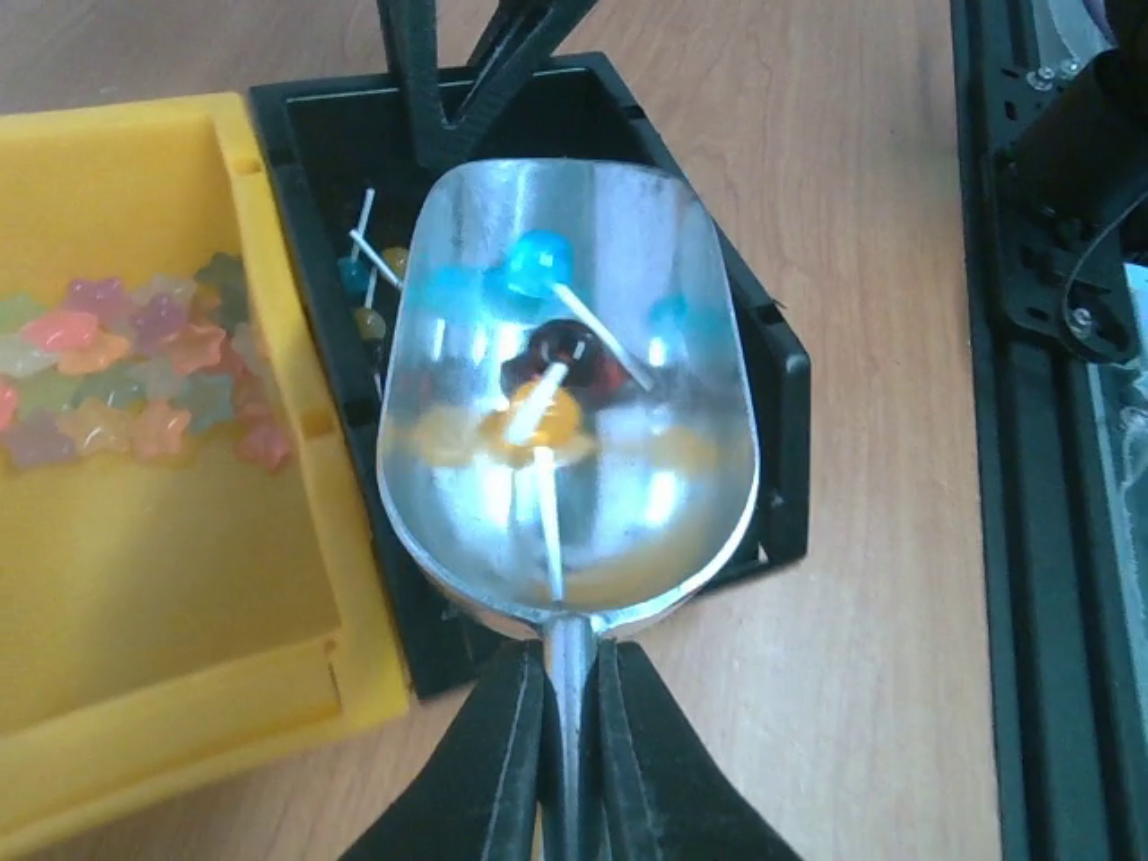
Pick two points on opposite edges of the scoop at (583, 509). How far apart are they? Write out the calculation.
Physical size ≈ 5.2 cm
Opposite edges: (386, 509), (752, 509)
Apparent size = 752 - 386 = 366 px
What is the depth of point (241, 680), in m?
0.16
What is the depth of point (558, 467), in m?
0.12
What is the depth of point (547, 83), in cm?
24.4
